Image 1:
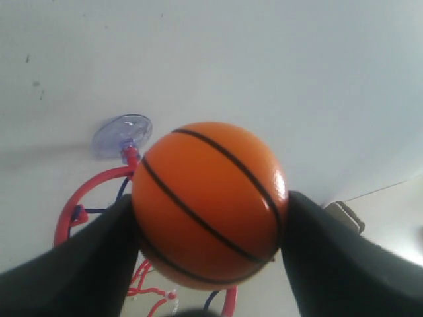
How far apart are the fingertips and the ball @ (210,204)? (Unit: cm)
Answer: 2.4 cm.
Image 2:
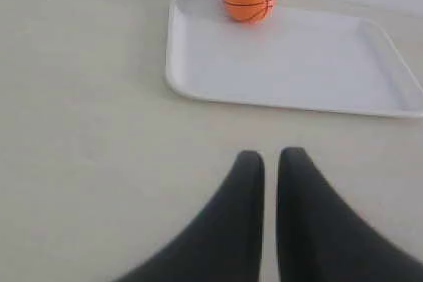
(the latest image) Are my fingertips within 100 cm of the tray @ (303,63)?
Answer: Yes
